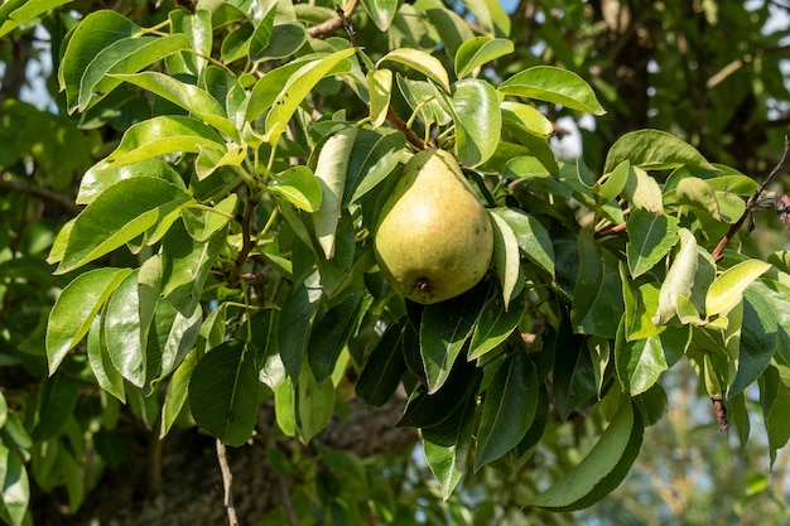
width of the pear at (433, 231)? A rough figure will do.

about 7 cm

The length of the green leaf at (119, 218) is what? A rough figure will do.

about 8 cm

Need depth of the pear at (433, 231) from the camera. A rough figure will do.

about 91 cm

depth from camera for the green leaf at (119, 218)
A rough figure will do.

about 91 cm

